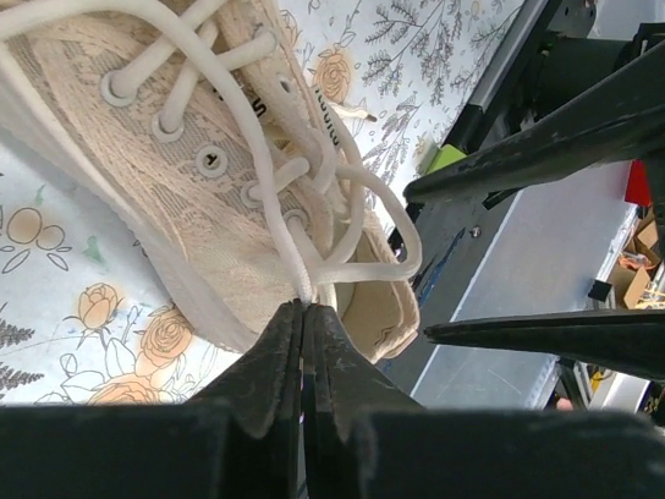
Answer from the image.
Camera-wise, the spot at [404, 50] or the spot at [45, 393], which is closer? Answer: The spot at [45, 393]
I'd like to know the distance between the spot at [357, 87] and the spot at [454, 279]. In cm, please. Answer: Around 20.6 centimeters
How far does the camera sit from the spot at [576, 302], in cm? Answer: Around 75.3 centimeters
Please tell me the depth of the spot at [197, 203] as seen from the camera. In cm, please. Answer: Around 15.1 centimeters
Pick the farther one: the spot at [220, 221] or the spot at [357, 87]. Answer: The spot at [357, 87]
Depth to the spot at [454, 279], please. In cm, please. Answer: Around 43.3 centimeters
